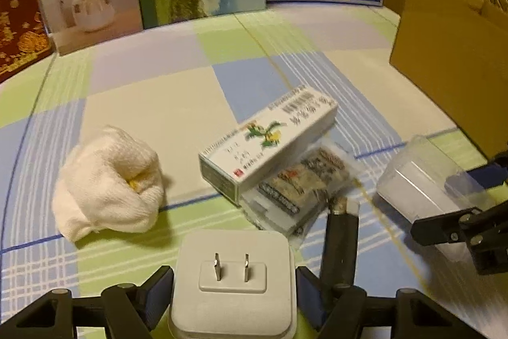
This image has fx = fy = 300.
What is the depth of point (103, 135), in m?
0.181
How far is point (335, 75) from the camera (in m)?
0.314
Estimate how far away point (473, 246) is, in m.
0.112
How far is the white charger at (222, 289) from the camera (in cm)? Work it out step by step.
Real size ≈ 5.5 cm
Edge pixels: (173, 288), (295, 291)
Apparent size = √((295 - 173)² + (291 - 288)²) = 122 px
Distance from the camera = focal length · real size / apparent size = 300 · 5.5 / 122 = 13.5 cm
